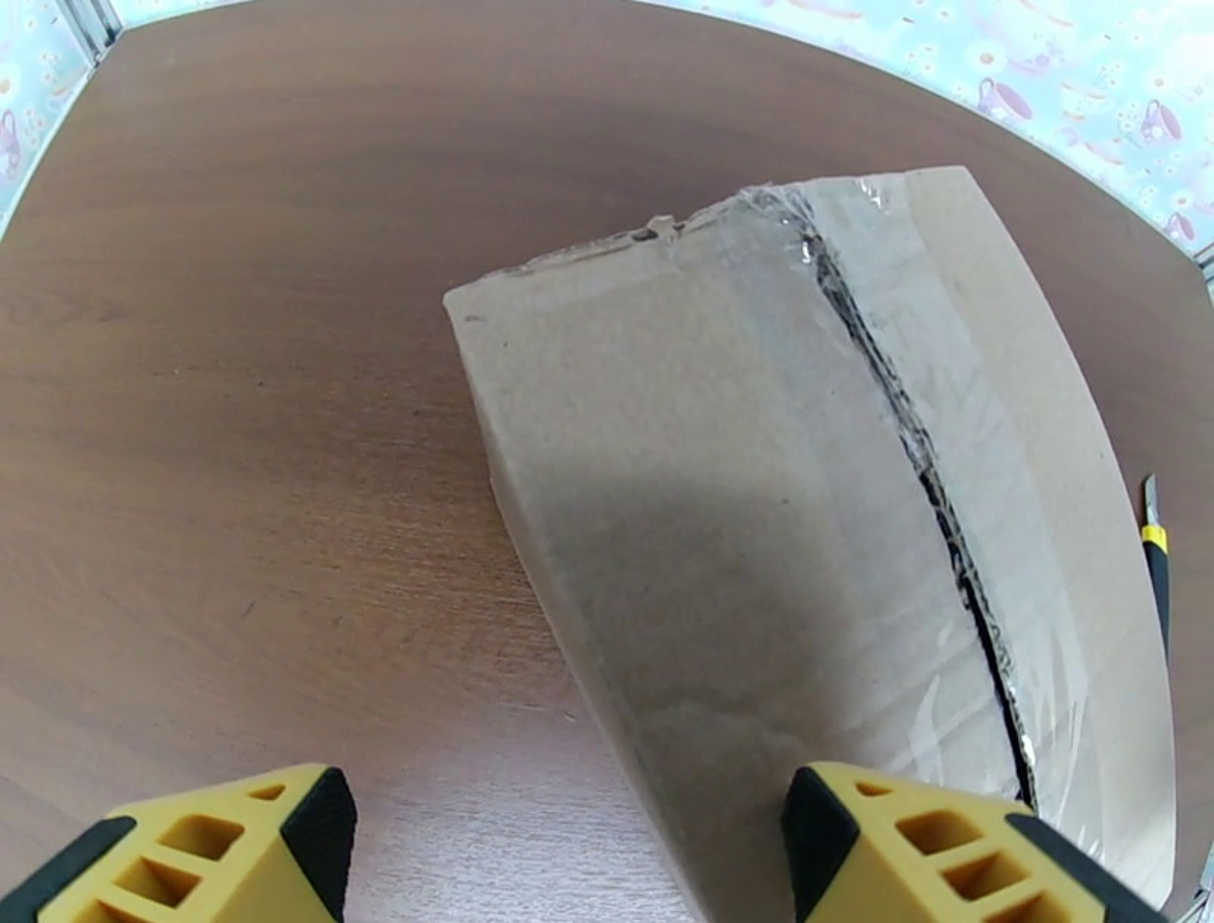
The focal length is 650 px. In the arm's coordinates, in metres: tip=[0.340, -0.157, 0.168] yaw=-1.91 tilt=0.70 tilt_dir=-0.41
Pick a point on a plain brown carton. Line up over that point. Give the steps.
Plain brown carton: at (806, 481)
Going straight down, the gripper lands at: (557, 687)
Error right in the picture ≈ 0.036 m
Error up in the picture ≈ 0.049 m
Picture right, in the arm's axes = (cos(yaw), sin(yaw)) = (cos(-1.91), sin(-1.91)) = (-0.333, -0.943)
Picture up, in the arm's axes = (-sin(yaw), cos(yaw)) = (0.943, -0.333)
Move = error right * picture right + error up * picture up = 0.036 * (-0.333, -0.943) + 0.049 * (0.943, -0.333) = (0.034, -0.050) m
Goal = tip + move = (0.340, -0.157) + (0.034, -0.050) = (0.374, -0.207) m
Distance to move = sqrt(0.034^2 + (-0.050)^2) = 0.060 m
Lined up before the move (within 0.02 m)? 0.060 >= 0.02, so no
